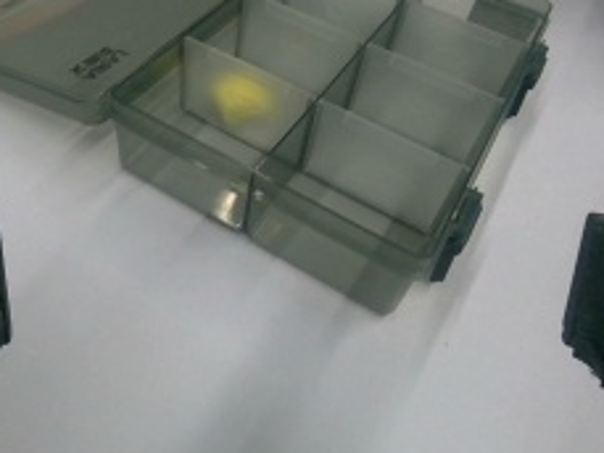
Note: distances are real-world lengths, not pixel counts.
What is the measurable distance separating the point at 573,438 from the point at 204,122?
0.628 feet

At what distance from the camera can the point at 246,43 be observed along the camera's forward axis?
0.937ft

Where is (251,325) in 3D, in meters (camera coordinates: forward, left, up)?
(0.211, 0.019, -0.036)

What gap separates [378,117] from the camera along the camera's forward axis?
27.9cm

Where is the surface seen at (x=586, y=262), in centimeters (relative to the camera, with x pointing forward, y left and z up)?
(9.2, -4.2, -0.5)

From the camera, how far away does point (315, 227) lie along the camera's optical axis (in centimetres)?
19.7

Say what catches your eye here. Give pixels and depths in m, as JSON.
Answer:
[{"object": "box", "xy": [336, 130], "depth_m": 0.231}]

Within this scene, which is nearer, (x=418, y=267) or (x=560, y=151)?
(x=418, y=267)

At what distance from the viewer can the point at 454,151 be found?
0.895ft

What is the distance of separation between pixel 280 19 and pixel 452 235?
0.432 ft

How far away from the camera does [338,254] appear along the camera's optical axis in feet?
0.694

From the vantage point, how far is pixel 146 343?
0.650ft

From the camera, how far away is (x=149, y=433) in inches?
7.14

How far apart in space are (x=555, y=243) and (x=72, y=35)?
0.256 metres

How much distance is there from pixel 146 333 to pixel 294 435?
0.201 feet

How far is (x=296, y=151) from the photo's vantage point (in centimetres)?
24.2

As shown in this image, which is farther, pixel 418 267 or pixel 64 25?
pixel 64 25

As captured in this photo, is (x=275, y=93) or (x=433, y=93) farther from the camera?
(x=433, y=93)
